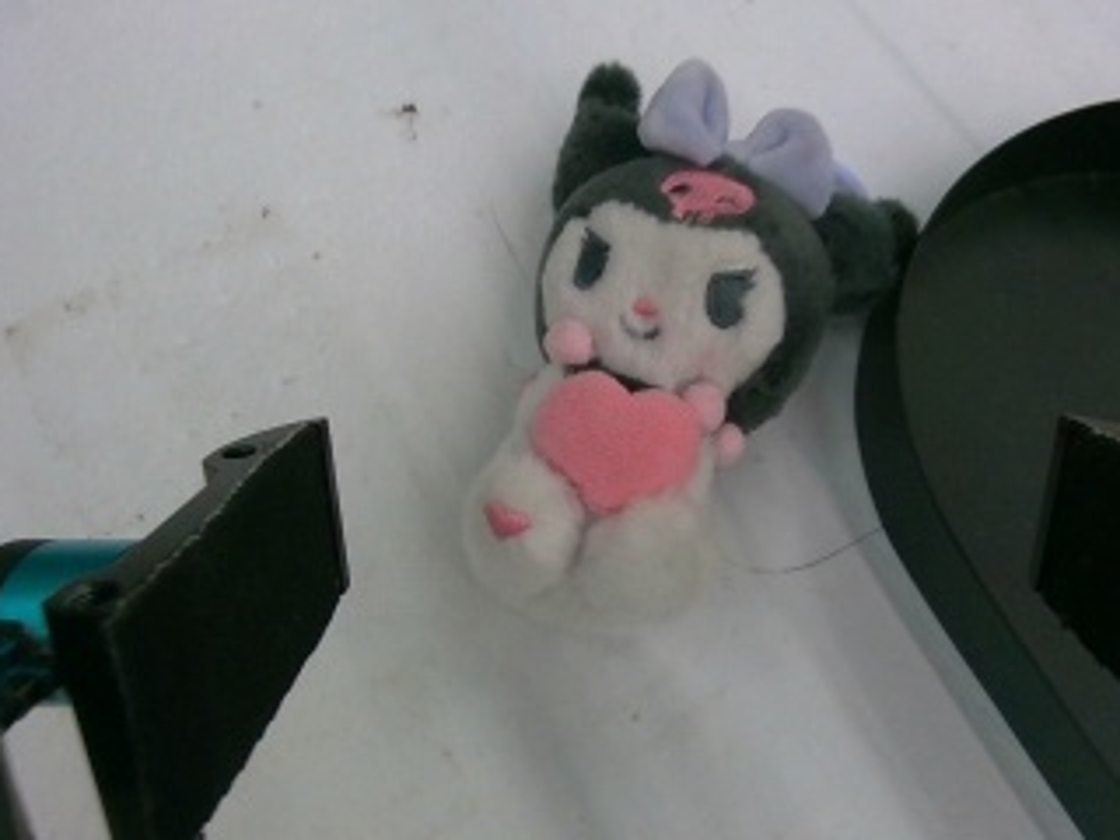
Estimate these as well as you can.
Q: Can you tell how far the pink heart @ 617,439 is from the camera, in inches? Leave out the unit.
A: 5.2
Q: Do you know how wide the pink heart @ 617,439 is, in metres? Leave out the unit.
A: 0.023
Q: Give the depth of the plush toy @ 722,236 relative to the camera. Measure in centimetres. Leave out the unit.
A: 14.5
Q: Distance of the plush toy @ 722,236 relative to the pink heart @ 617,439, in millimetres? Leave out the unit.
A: 45
